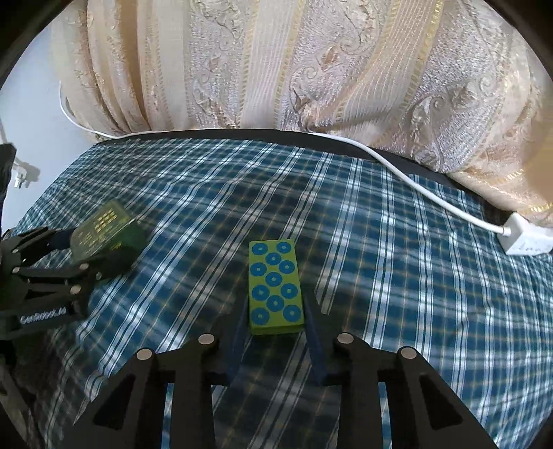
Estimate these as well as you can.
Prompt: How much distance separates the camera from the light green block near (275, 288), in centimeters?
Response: 11 centimeters.

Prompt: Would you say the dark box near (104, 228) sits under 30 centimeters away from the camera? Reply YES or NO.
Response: YES.

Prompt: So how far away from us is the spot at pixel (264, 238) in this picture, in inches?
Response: 6 inches.

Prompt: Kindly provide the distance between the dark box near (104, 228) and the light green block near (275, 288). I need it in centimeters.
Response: 15 centimeters.

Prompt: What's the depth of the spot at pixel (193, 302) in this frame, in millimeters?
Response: 132 millimeters.

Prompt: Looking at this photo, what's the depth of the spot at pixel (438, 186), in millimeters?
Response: 210 millimeters.

